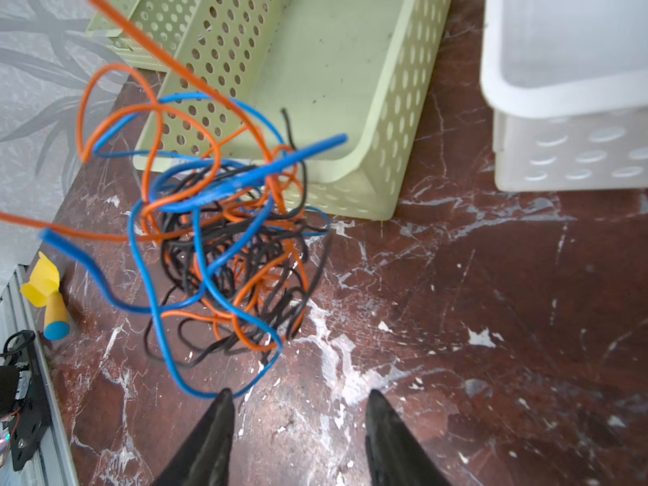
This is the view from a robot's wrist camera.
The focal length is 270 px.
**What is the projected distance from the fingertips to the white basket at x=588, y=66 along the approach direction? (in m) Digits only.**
0.112

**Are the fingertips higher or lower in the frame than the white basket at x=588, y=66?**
Lower.

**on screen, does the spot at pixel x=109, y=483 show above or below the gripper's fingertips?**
Below.

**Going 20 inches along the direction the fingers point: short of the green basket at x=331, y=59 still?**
No.

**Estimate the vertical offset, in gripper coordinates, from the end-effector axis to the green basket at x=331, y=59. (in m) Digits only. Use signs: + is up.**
0.117

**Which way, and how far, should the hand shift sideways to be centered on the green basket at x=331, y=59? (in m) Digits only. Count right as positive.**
0.037

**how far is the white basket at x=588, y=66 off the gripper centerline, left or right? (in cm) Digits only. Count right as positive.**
16.2

